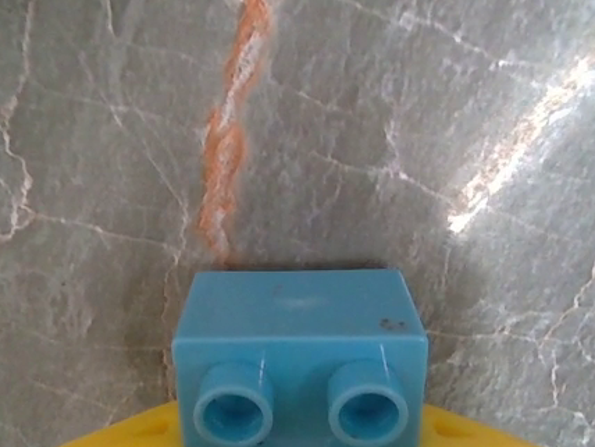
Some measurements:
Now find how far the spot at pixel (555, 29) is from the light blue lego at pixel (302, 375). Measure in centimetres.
5.8 centimetres
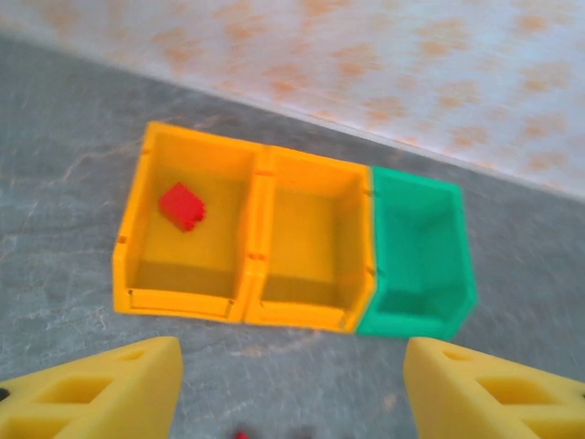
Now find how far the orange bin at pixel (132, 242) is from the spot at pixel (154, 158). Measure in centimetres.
9.0 centimetres
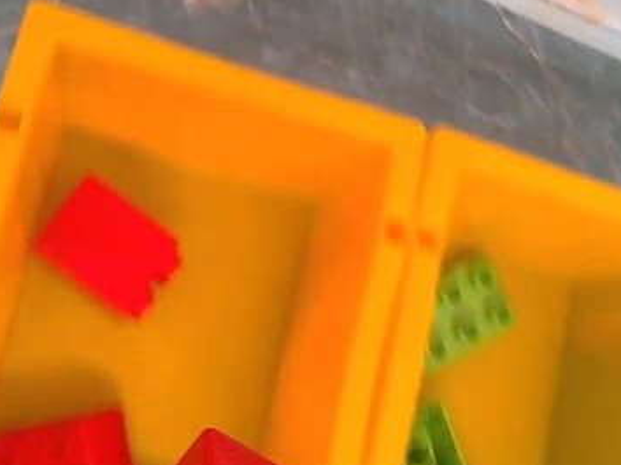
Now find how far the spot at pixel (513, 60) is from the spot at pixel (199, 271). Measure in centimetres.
17.2 centimetres
